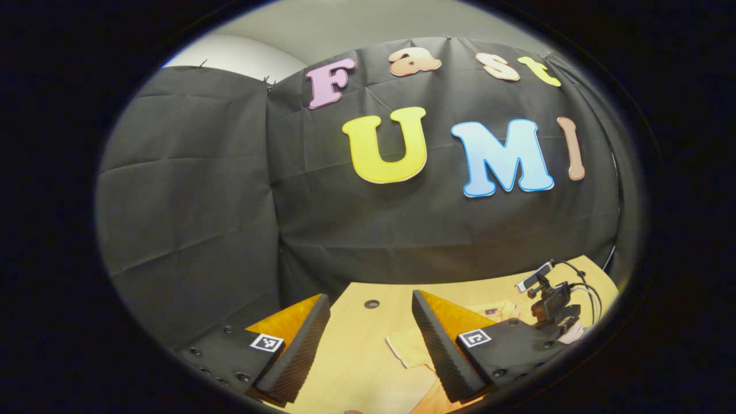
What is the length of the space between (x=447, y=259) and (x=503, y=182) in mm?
417

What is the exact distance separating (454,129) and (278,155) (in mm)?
971

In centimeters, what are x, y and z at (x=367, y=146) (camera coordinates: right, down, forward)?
(-0.5, -32.5, 78.4)

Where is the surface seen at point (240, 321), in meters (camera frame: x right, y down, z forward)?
(-0.628, 0.616, 0.572)

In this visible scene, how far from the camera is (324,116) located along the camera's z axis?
0.874m

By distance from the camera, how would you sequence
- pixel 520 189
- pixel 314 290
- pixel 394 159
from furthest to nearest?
pixel 314 290 > pixel 394 159 > pixel 520 189

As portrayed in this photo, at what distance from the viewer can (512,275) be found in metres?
0.563

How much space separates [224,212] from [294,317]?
88.3 cm

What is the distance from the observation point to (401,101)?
2.411ft

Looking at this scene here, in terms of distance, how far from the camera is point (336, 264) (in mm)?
849

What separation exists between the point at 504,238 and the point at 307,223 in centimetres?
91.3

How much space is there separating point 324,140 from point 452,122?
2.077 ft

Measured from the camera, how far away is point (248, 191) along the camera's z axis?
85.0cm

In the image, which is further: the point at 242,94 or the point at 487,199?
the point at 242,94

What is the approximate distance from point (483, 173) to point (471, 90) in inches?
19.74

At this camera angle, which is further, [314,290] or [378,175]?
[314,290]

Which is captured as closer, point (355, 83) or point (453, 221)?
point (453, 221)

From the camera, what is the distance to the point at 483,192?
601 millimetres

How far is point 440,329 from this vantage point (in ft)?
0.254

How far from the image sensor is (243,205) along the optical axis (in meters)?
0.807

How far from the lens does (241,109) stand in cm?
82.8

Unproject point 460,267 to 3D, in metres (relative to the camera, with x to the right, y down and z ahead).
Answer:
(0.375, 0.265, 0.651)

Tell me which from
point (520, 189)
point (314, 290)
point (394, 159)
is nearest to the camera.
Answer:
point (520, 189)
